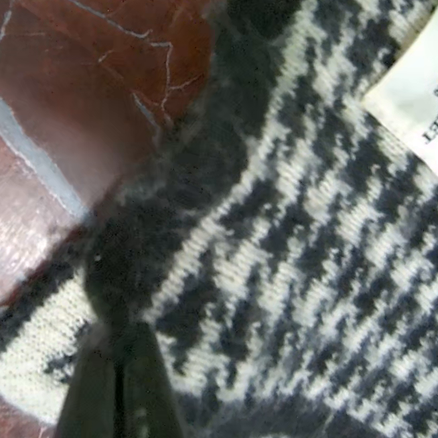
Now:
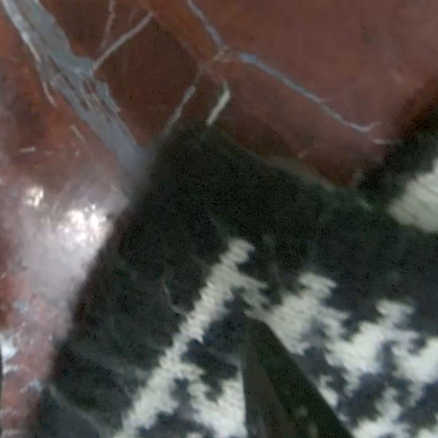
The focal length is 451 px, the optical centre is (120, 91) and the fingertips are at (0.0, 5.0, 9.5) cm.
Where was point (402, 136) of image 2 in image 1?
[172, 39]
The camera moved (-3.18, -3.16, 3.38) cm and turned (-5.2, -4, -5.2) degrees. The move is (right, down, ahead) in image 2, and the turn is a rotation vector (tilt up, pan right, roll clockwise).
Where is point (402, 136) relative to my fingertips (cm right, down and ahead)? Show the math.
Match in image 1: (172, 39)
Lens distortion: small
Corrected for the turn = (172, 39) rotated by (5.2, 4, 5.2) degrees = (212, 3)
Shift in x = 212 - 402 = -190 px
Pixels from centre = 212 - 120 = 92 px
Depth = (focal length · move right - pixels from centre · move ahead) / shift = (451 · (-3.18) - 92 · 3.38) / (-190) = (-1434.18 - 310.96) / (-190) = -1745.14 / (-190) = 9.2 cm
Right of the camera = (x - centre x) · depth / focal length = (402 - 120) · 9.2 / 451 = 5.8 cm
Down from the camera = (y - centre y) · depth / focal length = (136 - 91) · 9.2 / 451 = 0.9 cm
Offset = (right, down, depth) - fingertips = (5.8, 0.9, 9.2) - (0.0, 5.0, 9.5) = (5.8, -4.1, -0.3) cm
Would the fingertips close on that exact spot? no
